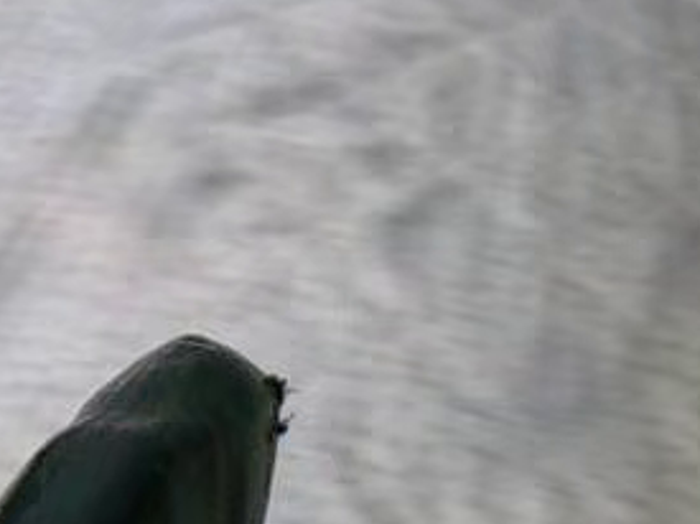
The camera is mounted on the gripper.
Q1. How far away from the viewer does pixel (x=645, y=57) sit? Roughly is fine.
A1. 0.71 meters

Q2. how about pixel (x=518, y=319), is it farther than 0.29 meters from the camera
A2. Yes

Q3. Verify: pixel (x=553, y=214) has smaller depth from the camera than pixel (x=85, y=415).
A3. No

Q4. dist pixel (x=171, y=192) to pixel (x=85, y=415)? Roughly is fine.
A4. 0.52 meters

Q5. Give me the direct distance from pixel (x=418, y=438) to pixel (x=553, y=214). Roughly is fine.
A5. 0.18 meters

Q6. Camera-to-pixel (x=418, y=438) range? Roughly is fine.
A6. 0.48 meters

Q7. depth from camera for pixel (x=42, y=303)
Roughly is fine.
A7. 0.54 meters

